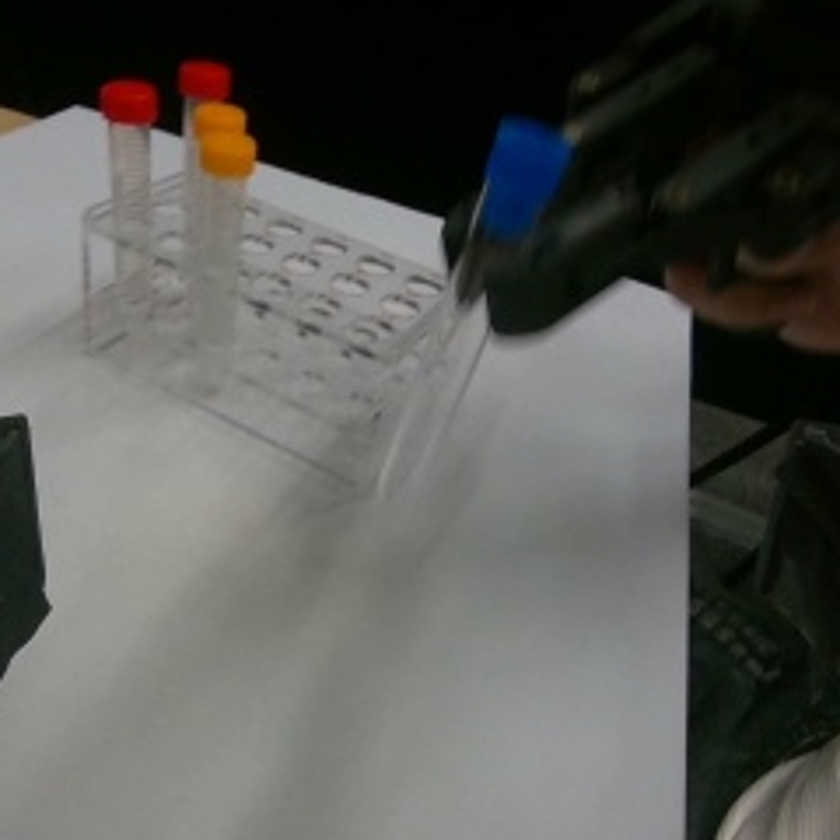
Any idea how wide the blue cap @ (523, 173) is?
0.015 metres.
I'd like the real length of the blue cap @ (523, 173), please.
0.025 metres.
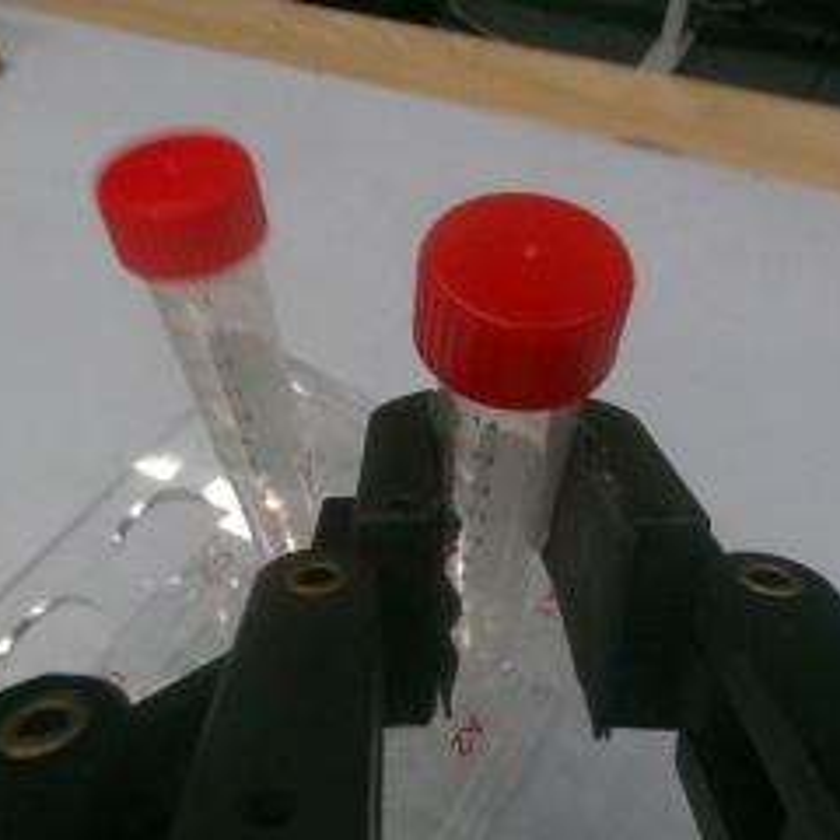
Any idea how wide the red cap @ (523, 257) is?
0.016 metres.
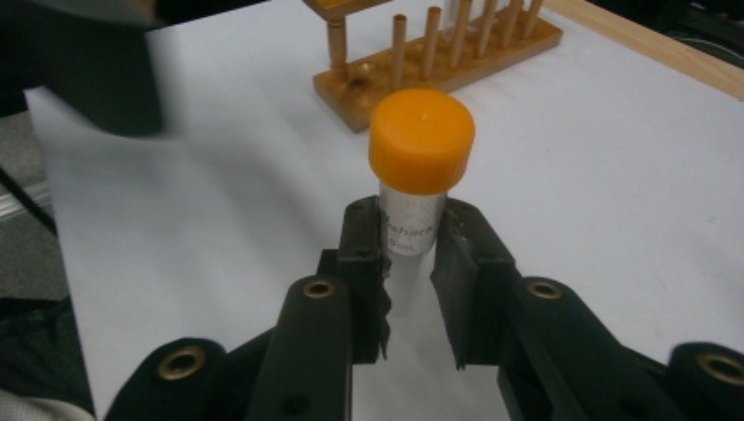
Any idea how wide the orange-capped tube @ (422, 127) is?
0.015 metres.
